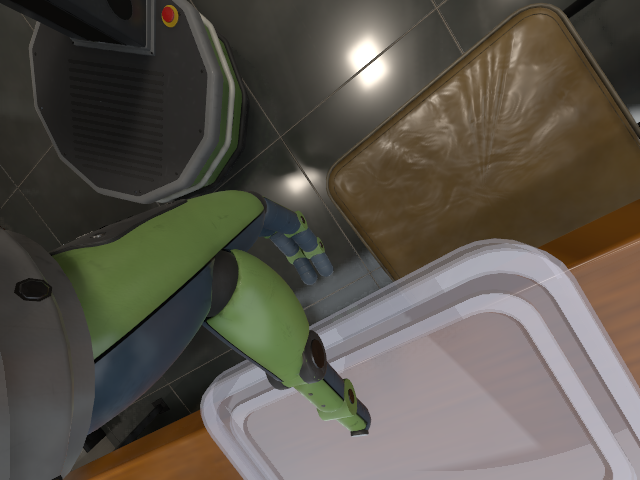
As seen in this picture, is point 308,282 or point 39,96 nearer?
point 308,282

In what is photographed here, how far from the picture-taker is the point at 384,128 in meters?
0.421

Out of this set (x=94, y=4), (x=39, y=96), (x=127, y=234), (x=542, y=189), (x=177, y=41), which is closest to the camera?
(x=127, y=234)

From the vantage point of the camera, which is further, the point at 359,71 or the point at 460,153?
the point at 359,71

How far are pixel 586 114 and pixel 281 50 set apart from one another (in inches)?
33.02

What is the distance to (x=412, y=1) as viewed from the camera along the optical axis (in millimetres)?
737

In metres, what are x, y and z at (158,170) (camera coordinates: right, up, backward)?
(-0.477, 0.205, -0.731)

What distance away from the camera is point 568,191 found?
15.10 inches

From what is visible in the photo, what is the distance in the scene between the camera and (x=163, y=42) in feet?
2.120

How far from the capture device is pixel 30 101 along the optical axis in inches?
42.10

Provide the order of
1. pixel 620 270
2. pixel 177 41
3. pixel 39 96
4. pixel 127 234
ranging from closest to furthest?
1. pixel 127 234
2. pixel 620 270
3. pixel 177 41
4. pixel 39 96

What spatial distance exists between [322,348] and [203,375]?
1394 mm

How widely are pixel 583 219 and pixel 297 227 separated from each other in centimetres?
47.9

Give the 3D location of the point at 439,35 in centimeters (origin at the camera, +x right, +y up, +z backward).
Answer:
(35.9, 61.4, -74.2)

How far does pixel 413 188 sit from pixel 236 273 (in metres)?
0.407

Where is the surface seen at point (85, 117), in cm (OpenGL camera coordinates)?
(-70.1, 36.6, -73.9)

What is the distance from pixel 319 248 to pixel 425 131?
1.058ft

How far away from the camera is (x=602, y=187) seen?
37.3cm

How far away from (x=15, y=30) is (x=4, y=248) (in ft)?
5.779

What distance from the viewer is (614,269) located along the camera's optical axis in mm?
140

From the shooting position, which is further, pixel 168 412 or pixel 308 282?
pixel 168 412

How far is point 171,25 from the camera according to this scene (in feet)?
2.070

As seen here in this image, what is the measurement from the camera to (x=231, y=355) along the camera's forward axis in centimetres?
116.0
